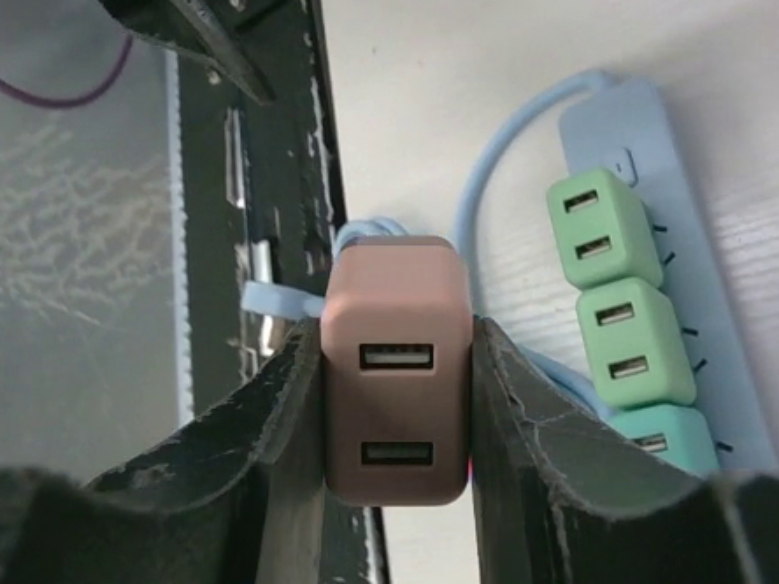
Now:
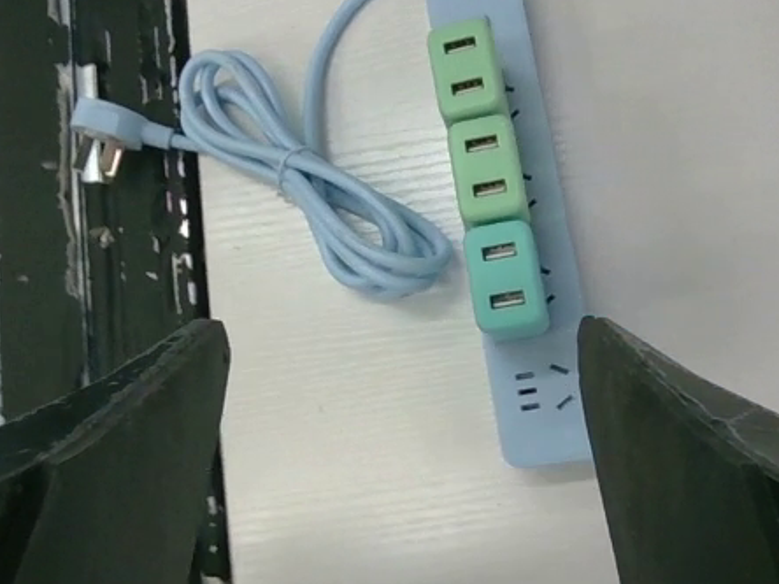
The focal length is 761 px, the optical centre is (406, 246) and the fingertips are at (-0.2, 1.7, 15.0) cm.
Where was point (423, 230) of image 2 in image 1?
[585, 395]
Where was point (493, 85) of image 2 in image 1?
[623, 241]
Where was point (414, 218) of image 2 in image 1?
[572, 377]
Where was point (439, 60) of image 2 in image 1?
[560, 219]
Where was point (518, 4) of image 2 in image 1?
[662, 127]
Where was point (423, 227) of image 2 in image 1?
[580, 388]
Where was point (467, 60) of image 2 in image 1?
[591, 217]
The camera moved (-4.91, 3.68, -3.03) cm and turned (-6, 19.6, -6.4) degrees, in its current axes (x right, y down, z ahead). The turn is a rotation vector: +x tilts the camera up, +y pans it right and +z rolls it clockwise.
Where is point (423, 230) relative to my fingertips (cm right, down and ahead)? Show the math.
Match in image 1: (585, 395)
Lens distortion: small
Corrected for the turn = (585, 395) rotated by (6, -19.6, 6.4) degrees = (308, 315)
Shift in x = 308 - 423 = -115 px
Pixels from centre = 308 - 406 = -98 px
Depth = (focal length * move right - pixels from centre * move ahead) / shift = (761 * (-4.91) - (-98) * (-3.03)) / (-115) = (-3736.51 - 296.94) / (-115) = -4033.45 / (-115) = 35.1 cm
Right of the camera = (x - centre x) * depth / focal length = (423 - 406) * 35.1 / 761 = 0.8 cm
Down from the camera = (y - centre y) * depth / focal length = (230 - 246) * 35.1 / 761 = -0.7 cm
Offset = (right, down, depth) - fingertips = (0.8, -0.7, 35.1) - (-0.2, 1.7, 15.0) = (1.0, -2.4, 20.1) cm
Between the fingers? no
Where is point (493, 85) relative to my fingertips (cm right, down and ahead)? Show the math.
Match in image 1: (623, 241)
Lens distortion: small
Corrected for the turn = (623, 241) rotated by (6, -19.6, 6.4) degrees = (361, 171)
Shift in x = 361 - 493 = -132 px
Pixels from centre = 361 - 406 = -45 px
Depth = (focal length * move right - pixels from centre * move ahead) / shift = (761 * (-4.91) - (-45) * (-3.03)) / (-132) = (-3736.51 - 136.35) / (-132) = -3872.86 / (-132) = 29.3 cm
Right of the camera = (x - centre x) * depth / focal length = (493 - 406) * 29.3 / 761 = 3.3 cm
Down from the camera = (y - centre y) * depth / focal length = (85 - 246) * 29.3 / 761 = -6.2 cm
Offset = (right, down, depth) - fingertips = (3.3, -6.2, 29.3) - (-0.2, 1.7, 15.0) = (3.5, -7.9, 14.3) cm
Between the fingers? no
